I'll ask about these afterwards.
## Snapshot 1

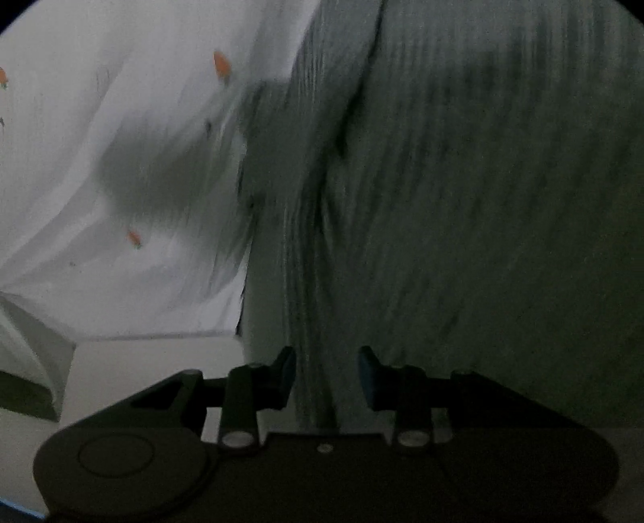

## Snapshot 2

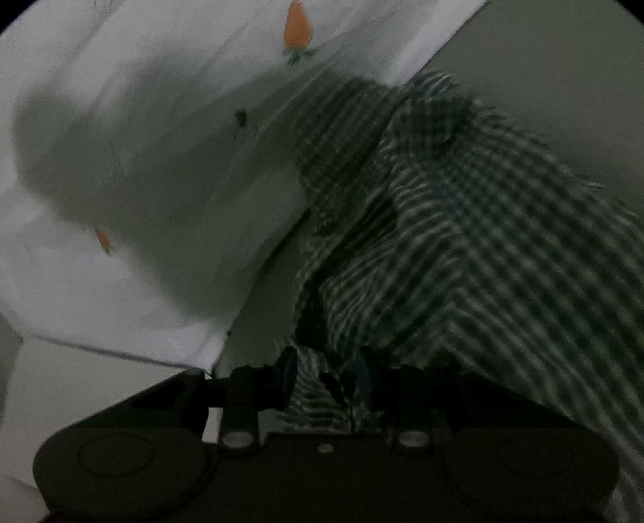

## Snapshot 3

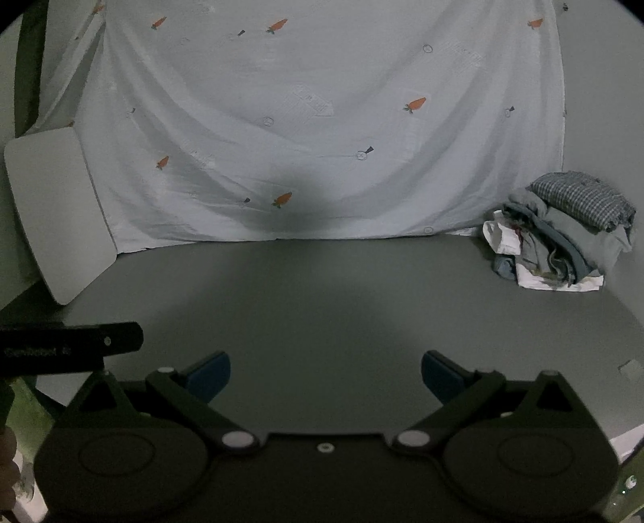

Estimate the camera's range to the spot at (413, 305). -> 56.9 cm
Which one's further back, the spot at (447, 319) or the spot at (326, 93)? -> the spot at (326, 93)
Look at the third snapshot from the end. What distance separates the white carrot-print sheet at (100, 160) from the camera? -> 40.4 cm
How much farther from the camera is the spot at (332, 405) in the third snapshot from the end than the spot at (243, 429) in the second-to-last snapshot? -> 16.7 cm
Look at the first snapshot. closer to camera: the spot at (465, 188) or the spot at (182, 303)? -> the spot at (465, 188)
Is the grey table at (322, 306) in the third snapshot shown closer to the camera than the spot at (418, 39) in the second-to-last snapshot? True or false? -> false
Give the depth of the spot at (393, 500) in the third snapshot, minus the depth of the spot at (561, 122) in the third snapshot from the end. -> -3.3 cm
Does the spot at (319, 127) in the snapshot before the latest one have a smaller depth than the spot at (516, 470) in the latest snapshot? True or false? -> false
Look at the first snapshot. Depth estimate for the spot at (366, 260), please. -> 19.4 cm
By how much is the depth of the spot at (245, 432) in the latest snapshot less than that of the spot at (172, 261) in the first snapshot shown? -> 57.7 cm
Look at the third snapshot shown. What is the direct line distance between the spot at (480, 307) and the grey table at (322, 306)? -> 31.9 cm
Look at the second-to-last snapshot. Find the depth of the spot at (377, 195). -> 20.7 cm
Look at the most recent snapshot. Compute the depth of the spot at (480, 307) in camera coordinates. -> 54.3 cm
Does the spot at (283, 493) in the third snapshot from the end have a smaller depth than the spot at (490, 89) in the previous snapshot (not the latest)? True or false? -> true
